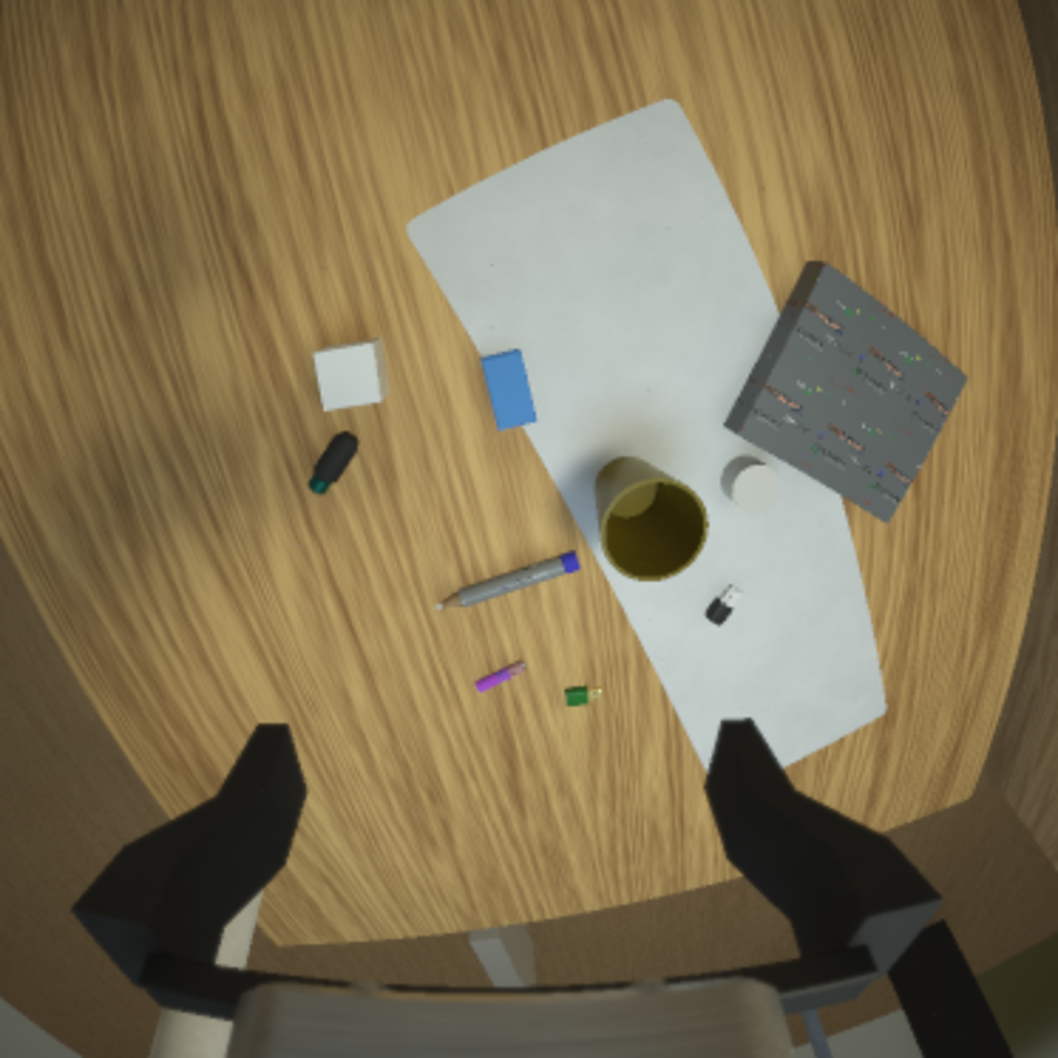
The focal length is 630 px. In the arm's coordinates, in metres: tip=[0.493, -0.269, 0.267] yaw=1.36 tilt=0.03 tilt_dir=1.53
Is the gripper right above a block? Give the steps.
Block: at (509, 390)
Spot straight below the gripper: (485, 401)
Offset right in the picture ≈ 0.016 m
Offset up in the picture ≈ 0.012 m
Picture right, in the arm's axes = (cos(yaw), sin(yaw)) = (cos(1.36), sin(1.36)) = (0.209, 0.978)
Picture up, in the arm's axes = (-sin(yaw), cos(yaw)) = (-0.978, 0.209)
Move = offset right × picture right + offset up × picture up = 0.016 × (0.209, 0.978) + 0.012 × (-0.978, 0.209) = (-0.008, 0.018) m
Goal = tip + move = (0.493, -0.269) + (-0.008, 0.018) = (0.485, -0.251) m
Distance to move = √((-0.008)² + 0.018²) = 0.01970 m
Lined up (within 0.02 m)? 0.01970 < 0.02, so yes
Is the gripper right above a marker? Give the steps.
Marker: at (514, 580)
Spot straight below the gripper: (485, 401)
Offset right in the picture ≈ 0.020 m
Offset up in the picture ≈ -0.132 m
Picture right, in the arm's axes = (cos(yaw), sin(yaw)) = (cos(1.36), sin(1.36)) = (0.209, 0.978)
Picture up, in the arm's axes = (-sin(yaw), cos(yaw)) = (-0.978, 0.209)
Move = offset right × picture right + offset up × picture up = 0.020 × (0.209, 0.978) + (-0.132) × (-0.978, 0.209) = (0.133, -0.008) m
Goal = tip + move = (0.493, -0.269) + (0.133, -0.008) = (0.626, -0.277) m
Distance to move = √(0.133² + (-0.008)²) = 0.133 m
Lined up (within 0.02 m)? 0.133 ≥ 0.02, so no
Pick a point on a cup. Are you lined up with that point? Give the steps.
Cup: at (648, 520)
Spot straight below the gripper: (485, 401)
Offset right in the picture ≈ 0.117 m
Offset up in the picture ≈ -0.082 m
Picture right, in the arm's axes = (cos(yaw), sin(yaw)) = (cos(1.36), sin(1.36)) = (0.209, 0.978)
Picture up, in the arm's axes = (-sin(yaw), cos(yaw)) = (-0.978, 0.209)
Move = offset right × picture right + offset up × picture up = 0.117 × (0.209, 0.978) + (-0.082) × (-0.978, 0.209) = (0.105, 0.097) m
Goal = tip + move = (0.493, -0.269) + (0.105, 0.097) = (0.598, -0.172) m
Distance to move = √(0.105² + 0.097²) = 0.143 m
Lined up (within 0.02 m)? 0.143 ≥ 0.02, so no
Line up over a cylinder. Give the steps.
Cylinder: at (750, 483)
Spot straight below the gripper: (485, 401)
Offset right in the picture ≈ 0.191 m
Offset up in the picture ≈ -0.049 m
Picture right, in the arm's axes = (cos(yaw), sin(yaw)) = (cos(1.36), sin(1.36)) = (0.209, 0.978)
Picture up, in the arm's axes = (-sin(yaw), cos(yaw)) = (-0.978, 0.209)
Move = offset right × picture right + offset up × picture up = 0.191 × (0.209, 0.978) + (-0.049) × (-0.978, 0.209) = (0.088, 0.177) m
Goal = tip + move = (0.493, -0.269) + (0.088, 0.177) = (0.581, -0.092) m
Distance to move = √(0.088² + 0.177²) = 0.198 m
Lined up before moving (within 0.02 m)? 0.198 ≥ 0.02, so no
